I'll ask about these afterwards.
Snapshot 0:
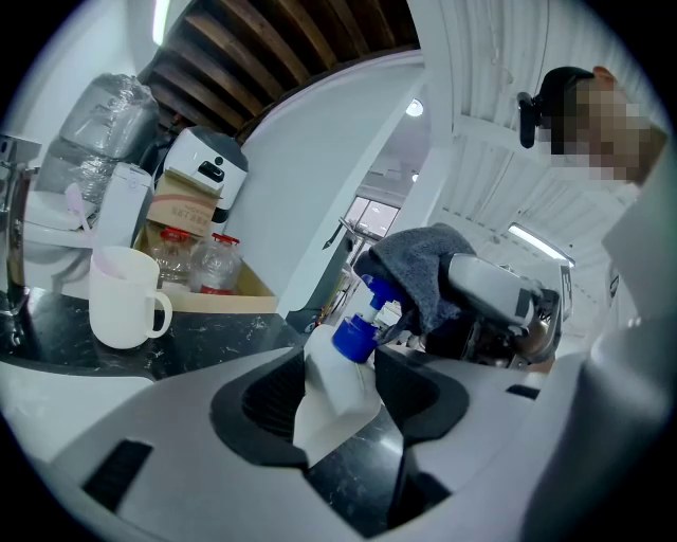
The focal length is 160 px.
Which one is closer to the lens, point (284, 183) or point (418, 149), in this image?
Point (284, 183)

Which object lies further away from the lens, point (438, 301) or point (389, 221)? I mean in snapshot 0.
Point (389, 221)

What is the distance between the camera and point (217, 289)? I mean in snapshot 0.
69.9 cm

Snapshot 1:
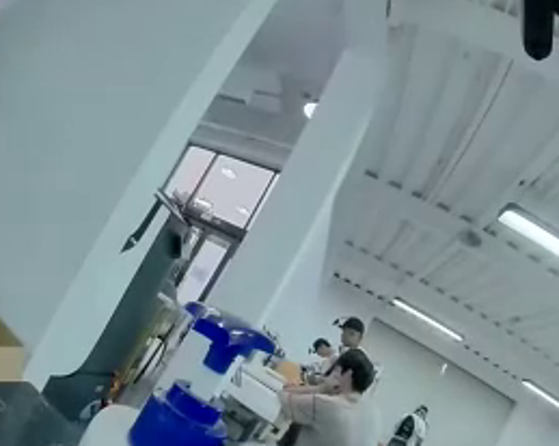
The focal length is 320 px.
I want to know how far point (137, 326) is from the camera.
123.0 cm

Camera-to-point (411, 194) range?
327.1 cm

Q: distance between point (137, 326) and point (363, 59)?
178.9 cm

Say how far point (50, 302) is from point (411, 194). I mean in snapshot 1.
323.7 cm

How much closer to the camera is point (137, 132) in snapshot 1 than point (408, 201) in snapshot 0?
67.0 cm

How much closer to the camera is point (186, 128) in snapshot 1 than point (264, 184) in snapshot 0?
18.6 cm

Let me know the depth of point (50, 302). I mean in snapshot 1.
54.6 cm

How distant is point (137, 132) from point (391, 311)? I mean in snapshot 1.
523.7 cm

